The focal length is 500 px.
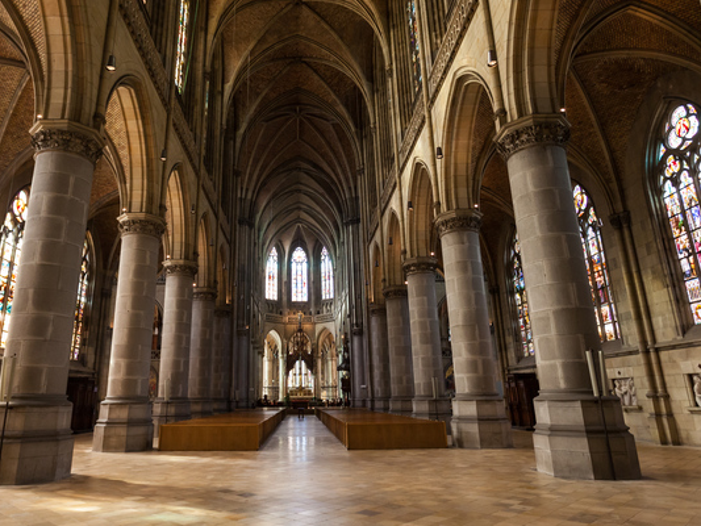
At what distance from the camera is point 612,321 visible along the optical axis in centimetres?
1650

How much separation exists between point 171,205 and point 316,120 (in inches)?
752

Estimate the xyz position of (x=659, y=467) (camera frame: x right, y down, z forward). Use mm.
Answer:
(5080, 3389, 9067)

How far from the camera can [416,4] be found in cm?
1543

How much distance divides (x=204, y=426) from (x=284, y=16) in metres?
19.9

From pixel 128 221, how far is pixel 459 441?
31.4 feet

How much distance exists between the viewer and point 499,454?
10.9 meters

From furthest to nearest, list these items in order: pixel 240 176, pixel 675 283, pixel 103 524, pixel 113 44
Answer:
pixel 240 176, pixel 675 283, pixel 113 44, pixel 103 524

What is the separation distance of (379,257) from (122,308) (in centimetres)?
1407

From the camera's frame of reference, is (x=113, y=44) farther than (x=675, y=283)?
No

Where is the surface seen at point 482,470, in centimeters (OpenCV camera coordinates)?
(207, 332, 845)

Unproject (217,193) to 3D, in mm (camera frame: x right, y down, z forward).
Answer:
(-6090, -3145, 22216)

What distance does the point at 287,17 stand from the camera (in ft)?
77.9

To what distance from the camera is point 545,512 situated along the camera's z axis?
5316mm

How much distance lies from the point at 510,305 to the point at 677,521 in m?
20.1

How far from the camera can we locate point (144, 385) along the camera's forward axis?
1147 centimetres

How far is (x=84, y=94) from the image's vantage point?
8.17 metres

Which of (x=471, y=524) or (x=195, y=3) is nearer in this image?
(x=471, y=524)

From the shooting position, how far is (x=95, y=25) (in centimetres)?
857

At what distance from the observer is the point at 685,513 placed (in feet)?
17.4

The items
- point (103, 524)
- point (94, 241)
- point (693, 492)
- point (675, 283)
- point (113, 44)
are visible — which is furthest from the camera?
point (94, 241)

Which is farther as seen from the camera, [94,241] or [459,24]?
[94,241]

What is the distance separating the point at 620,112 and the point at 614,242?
3756 mm
